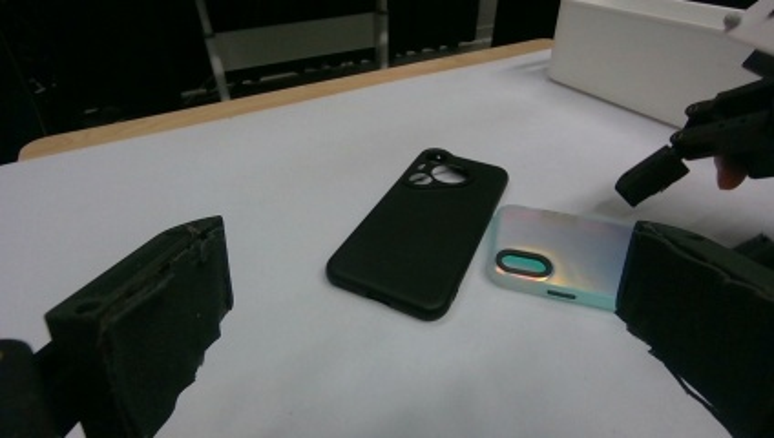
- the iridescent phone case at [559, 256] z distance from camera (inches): 10
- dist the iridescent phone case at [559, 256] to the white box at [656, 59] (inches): 11
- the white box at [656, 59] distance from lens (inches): 15
